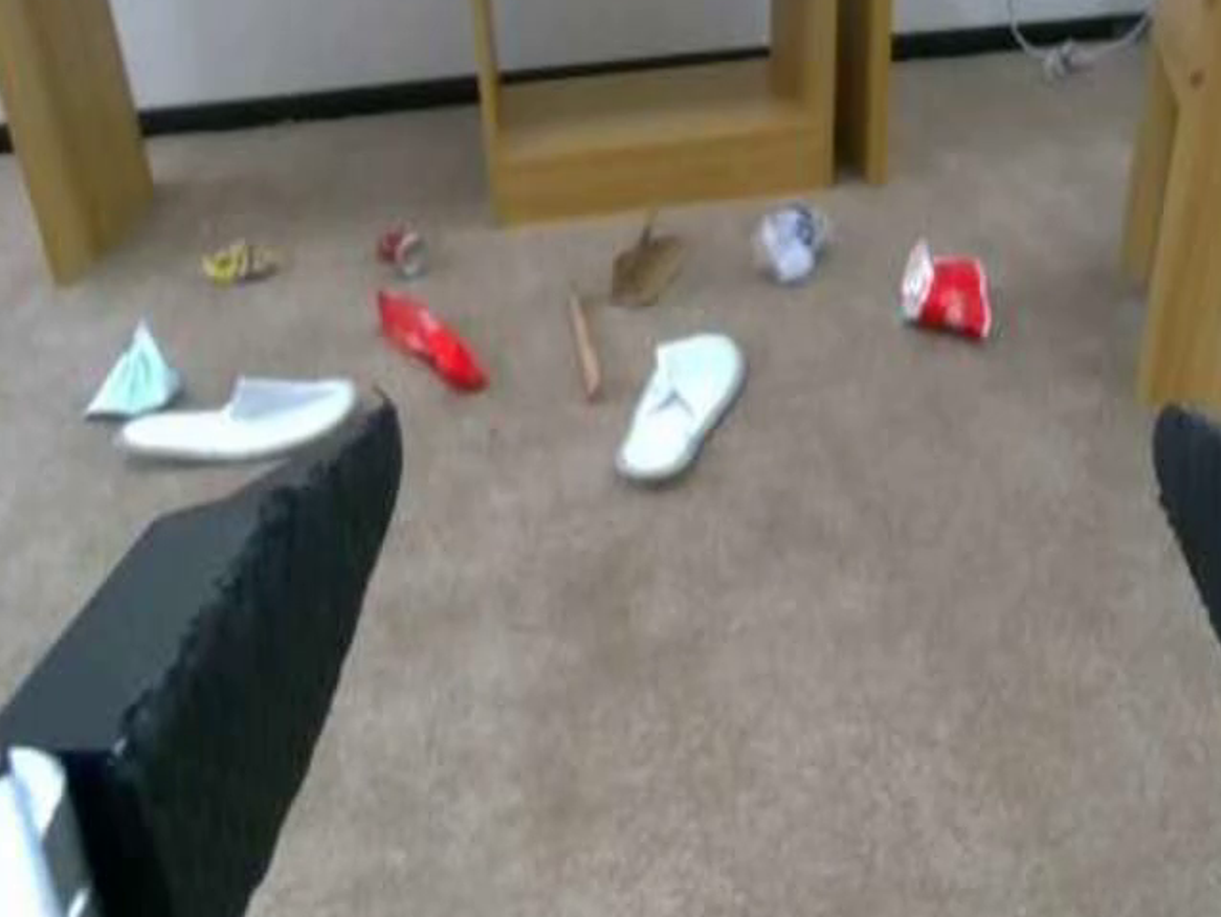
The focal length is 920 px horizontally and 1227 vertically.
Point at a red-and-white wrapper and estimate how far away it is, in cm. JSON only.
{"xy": [944, 288], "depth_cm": 119.6}
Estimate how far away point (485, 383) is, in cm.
115.0
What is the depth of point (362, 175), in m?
1.733
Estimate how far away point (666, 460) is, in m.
0.987
